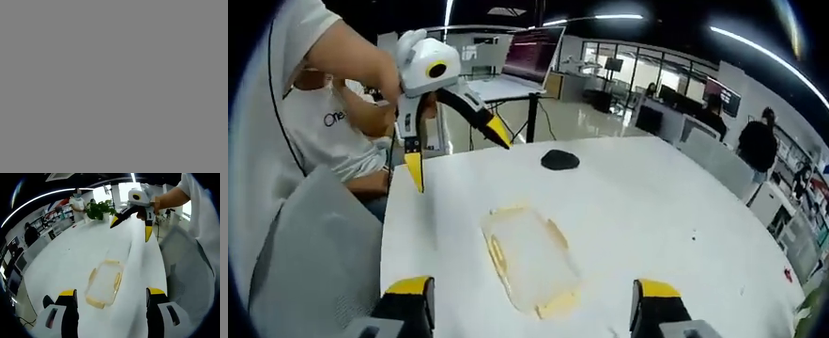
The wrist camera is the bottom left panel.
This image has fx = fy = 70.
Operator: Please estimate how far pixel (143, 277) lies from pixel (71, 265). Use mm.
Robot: My estimate is 345 millimeters.
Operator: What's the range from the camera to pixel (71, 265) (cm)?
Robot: Roughly 34.5 centimeters from the viewpoint.
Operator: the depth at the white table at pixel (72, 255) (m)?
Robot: The depth is 0.406 meters.
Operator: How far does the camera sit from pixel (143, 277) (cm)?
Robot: 24.7 centimeters.
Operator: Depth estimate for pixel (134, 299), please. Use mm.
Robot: 197 millimeters from the camera.
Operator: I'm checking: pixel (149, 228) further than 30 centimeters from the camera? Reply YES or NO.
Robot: NO
